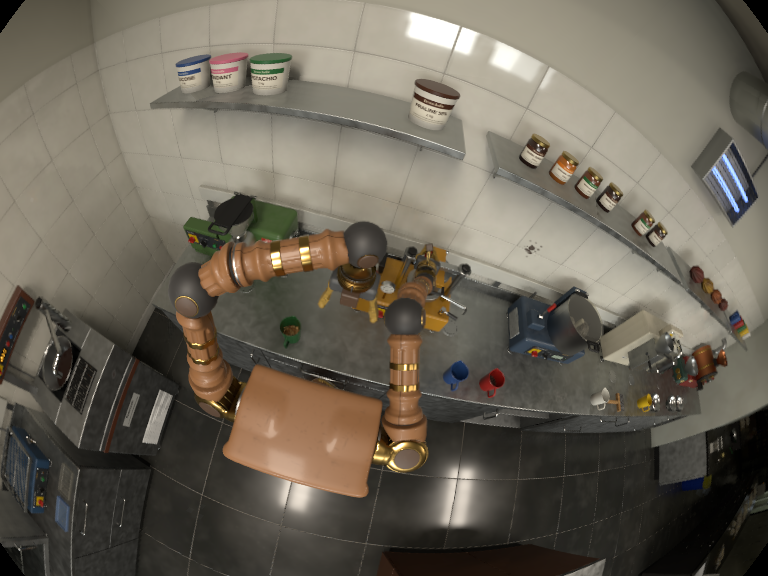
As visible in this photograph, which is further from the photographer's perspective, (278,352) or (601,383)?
(601,383)

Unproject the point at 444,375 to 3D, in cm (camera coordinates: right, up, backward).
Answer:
(28.1, -40.6, -122.5)

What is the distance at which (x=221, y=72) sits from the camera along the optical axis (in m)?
0.577

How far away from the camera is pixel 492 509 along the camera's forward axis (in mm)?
1618

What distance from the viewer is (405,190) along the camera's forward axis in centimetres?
112.5

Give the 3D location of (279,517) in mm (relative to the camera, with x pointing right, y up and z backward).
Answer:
(-715, -1571, -1347)

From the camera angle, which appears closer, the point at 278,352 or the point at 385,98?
the point at 385,98

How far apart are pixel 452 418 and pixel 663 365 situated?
1623mm

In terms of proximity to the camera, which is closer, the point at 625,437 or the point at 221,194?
the point at 221,194

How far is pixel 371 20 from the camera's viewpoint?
1.885 ft

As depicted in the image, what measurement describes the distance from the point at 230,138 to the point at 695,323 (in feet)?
11.664

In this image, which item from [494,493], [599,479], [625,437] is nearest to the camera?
[494,493]

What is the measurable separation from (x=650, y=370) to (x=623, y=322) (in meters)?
0.463

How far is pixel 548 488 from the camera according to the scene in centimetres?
175.2

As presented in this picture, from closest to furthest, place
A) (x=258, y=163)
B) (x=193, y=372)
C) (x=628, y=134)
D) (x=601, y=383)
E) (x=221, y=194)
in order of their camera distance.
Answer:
1. (x=193, y=372)
2. (x=628, y=134)
3. (x=258, y=163)
4. (x=221, y=194)
5. (x=601, y=383)

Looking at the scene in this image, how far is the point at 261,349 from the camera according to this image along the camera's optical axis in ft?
3.735

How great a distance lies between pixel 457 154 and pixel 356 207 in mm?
673

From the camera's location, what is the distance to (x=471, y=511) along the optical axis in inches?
62.85

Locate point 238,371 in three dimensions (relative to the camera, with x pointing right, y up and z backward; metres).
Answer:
(-1.104, -0.634, -1.844)

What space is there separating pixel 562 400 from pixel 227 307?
6.160 ft

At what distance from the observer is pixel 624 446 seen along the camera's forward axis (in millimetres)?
2060

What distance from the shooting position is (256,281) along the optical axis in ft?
4.249

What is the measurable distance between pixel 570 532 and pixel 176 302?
336.7 centimetres
